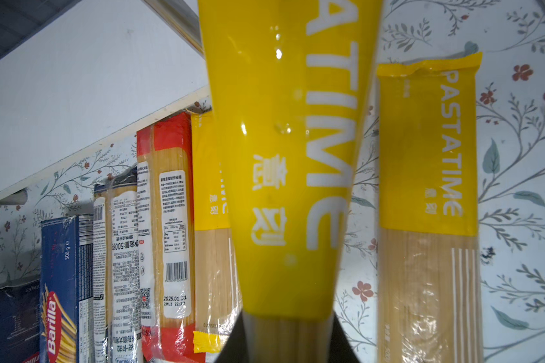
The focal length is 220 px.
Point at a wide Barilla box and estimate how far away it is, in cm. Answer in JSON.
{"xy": [67, 342], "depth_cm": 28.1}
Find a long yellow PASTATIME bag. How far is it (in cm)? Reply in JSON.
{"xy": [290, 35], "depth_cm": 5.4}
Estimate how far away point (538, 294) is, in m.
0.191
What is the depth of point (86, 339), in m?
0.291
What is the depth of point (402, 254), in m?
0.202
